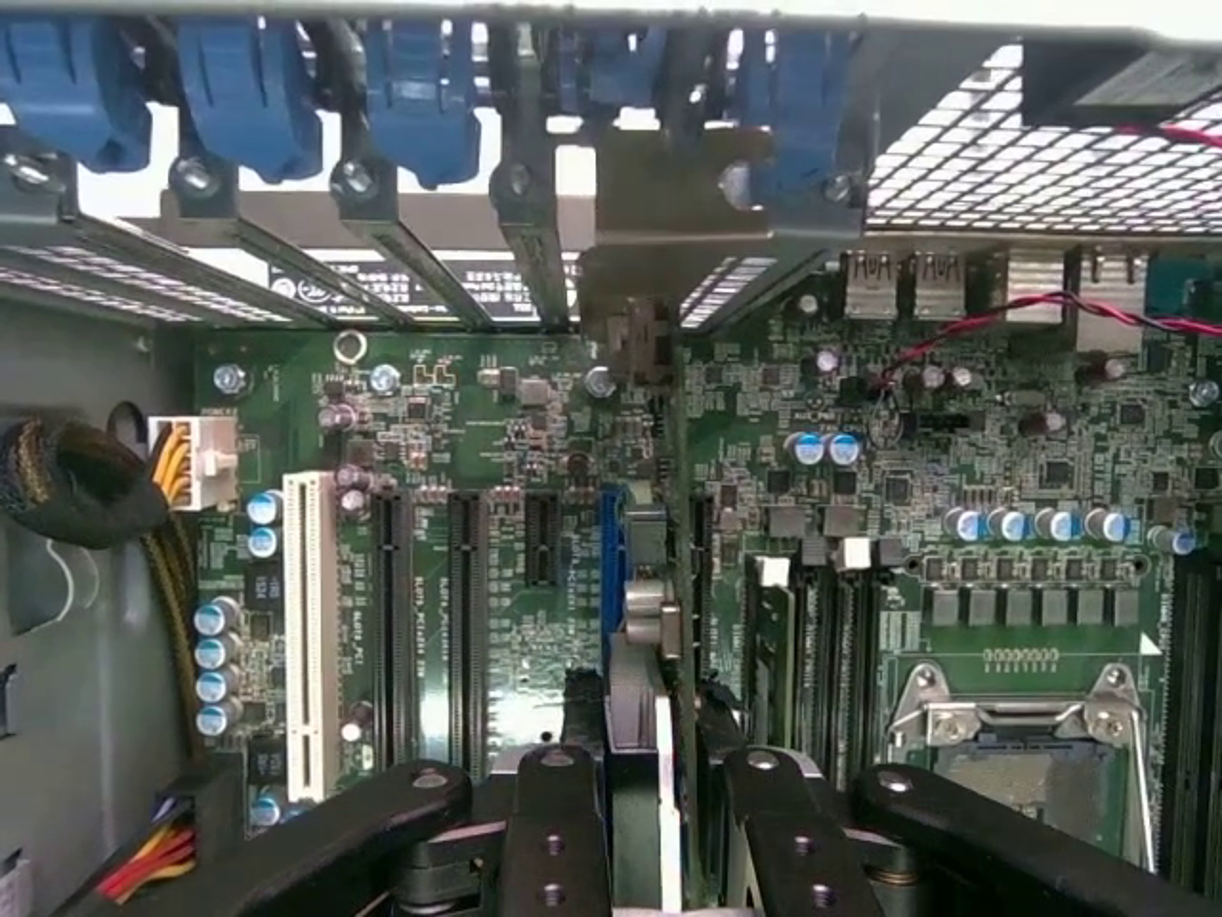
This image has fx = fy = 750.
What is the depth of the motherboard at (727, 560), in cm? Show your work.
Actual size ≈ 27.4 cm
Opposite edges: (203, 539), (1174, 578)
Size in the image = √((1174 − 203)² + (578 − 539)²) = 972 px
Distance from the camera = focal length × actual size / size in the image = 750 × 27.4 / 972 = 21.1 cm
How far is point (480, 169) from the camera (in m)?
0.092
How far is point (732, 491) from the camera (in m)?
0.208
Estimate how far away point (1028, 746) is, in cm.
21.2
